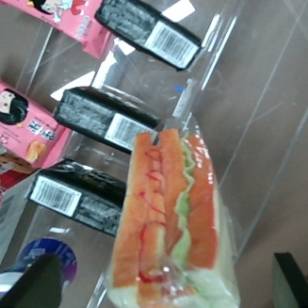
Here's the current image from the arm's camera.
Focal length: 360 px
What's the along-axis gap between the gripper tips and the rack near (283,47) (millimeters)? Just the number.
247
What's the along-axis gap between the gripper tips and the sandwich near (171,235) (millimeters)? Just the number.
9
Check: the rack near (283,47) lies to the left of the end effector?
no
